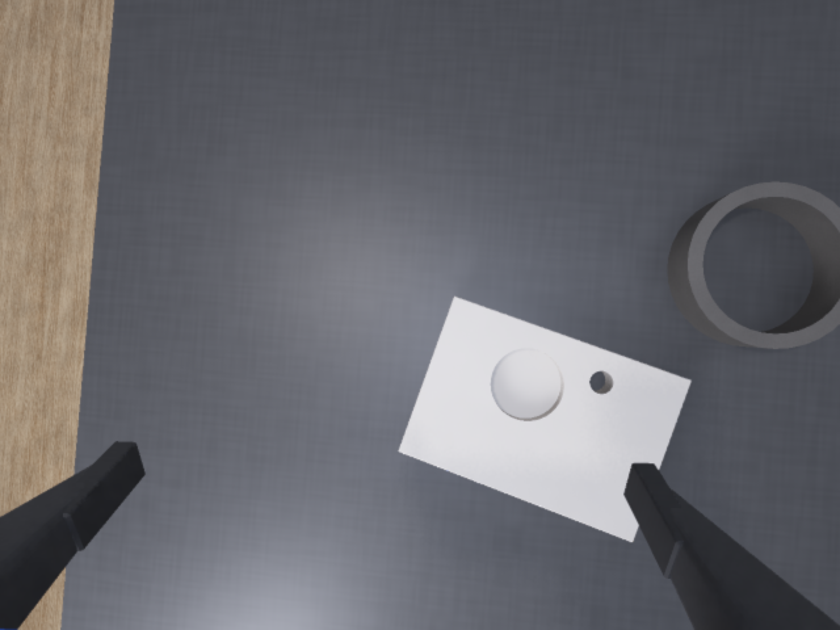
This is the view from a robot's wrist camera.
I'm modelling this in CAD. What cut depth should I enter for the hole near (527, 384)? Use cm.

0.9 centimetres.

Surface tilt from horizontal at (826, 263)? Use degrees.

90 deg.

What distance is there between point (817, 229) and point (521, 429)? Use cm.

20.4 centimetres.

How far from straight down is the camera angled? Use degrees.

5 deg.

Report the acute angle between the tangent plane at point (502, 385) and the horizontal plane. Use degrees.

0 deg.

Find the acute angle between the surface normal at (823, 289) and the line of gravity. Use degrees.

90 deg.

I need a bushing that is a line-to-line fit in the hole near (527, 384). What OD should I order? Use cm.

4.3 centimetres.

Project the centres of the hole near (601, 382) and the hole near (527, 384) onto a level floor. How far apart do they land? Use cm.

4.3 centimetres.

